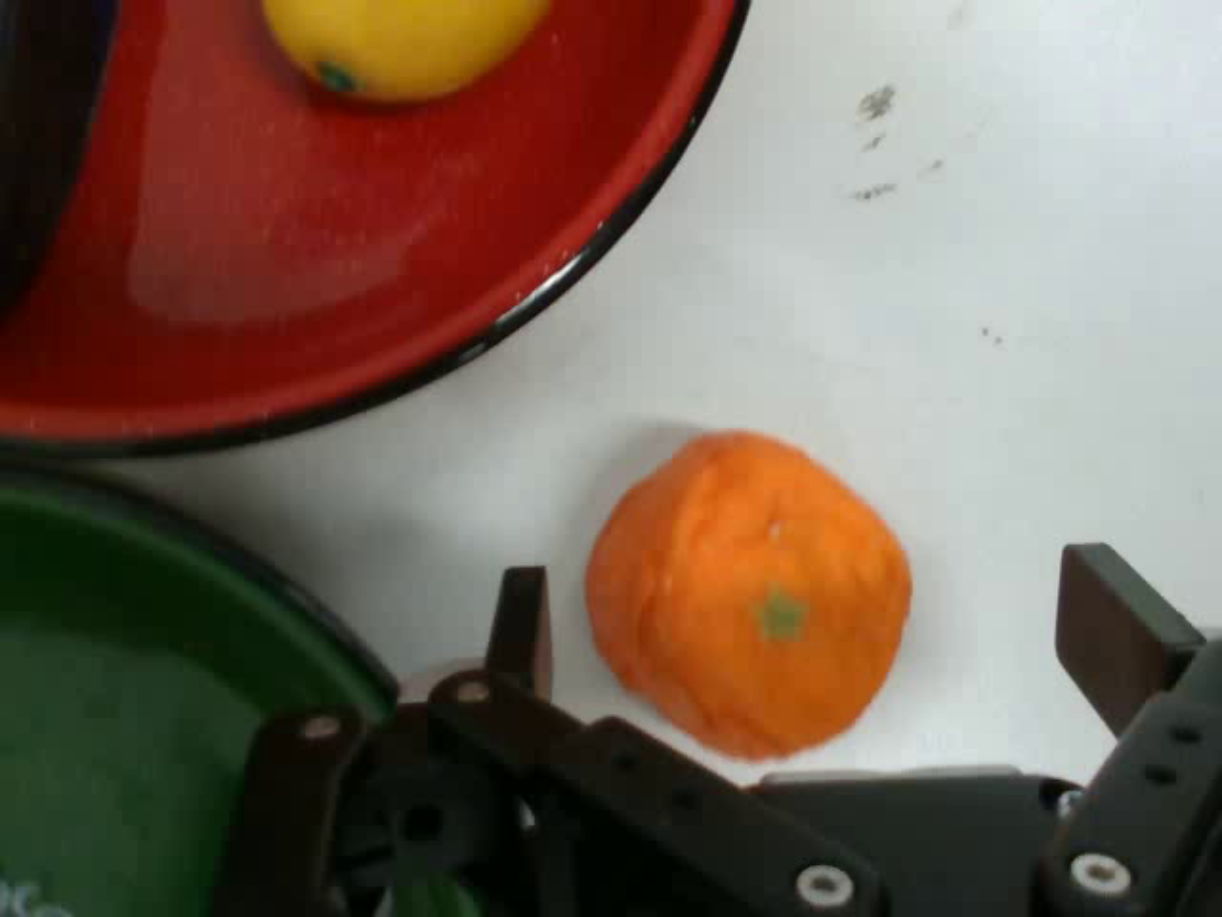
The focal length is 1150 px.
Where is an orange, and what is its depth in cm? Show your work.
Pixel: (749, 587)
Endpoints: (623, 498), (875, 694)
Size in the image = sqrt((875 - 623)^2 + (694 - 498)^2) = 319 px
True size: about 6.4 cm
Depth = focal length * true size / size in the image = 1150 * 6.4 / 319 = 23.1 cm
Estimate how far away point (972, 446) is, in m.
0.264
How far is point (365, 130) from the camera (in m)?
0.243
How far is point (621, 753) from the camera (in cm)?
11.5
